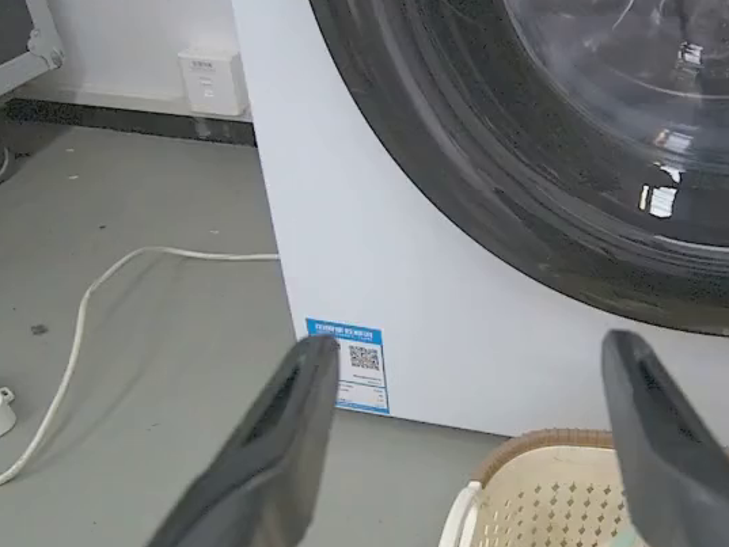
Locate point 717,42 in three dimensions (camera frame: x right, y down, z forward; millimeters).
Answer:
(209, -140, 375)

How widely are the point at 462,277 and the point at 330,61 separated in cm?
17.8

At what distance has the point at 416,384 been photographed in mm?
591

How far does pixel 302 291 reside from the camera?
563mm

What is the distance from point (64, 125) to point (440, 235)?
1067 millimetres

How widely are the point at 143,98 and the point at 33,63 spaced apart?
0.550ft

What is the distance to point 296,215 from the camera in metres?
0.516

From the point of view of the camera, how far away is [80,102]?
127.6 cm

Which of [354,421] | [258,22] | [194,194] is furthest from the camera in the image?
[194,194]

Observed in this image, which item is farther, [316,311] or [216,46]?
[216,46]

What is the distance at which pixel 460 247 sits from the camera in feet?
1.586

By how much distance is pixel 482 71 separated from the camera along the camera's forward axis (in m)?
0.383

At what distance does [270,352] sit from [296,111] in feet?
1.210

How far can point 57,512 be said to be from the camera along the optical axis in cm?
63.2

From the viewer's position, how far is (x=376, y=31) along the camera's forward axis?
1.237 feet

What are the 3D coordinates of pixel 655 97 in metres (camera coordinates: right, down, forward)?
(0.183, -0.114, 0.405)

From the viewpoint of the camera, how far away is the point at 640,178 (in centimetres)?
38.4

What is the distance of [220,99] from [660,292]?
0.908m

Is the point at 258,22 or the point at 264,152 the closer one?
the point at 258,22

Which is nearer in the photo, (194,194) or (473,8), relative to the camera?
(473,8)

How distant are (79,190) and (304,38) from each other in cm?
81.0

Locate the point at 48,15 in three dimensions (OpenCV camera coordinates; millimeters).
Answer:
(-480, -394, 1127)

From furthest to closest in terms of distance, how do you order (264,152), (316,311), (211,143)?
1. (211,143)
2. (316,311)
3. (264,152)
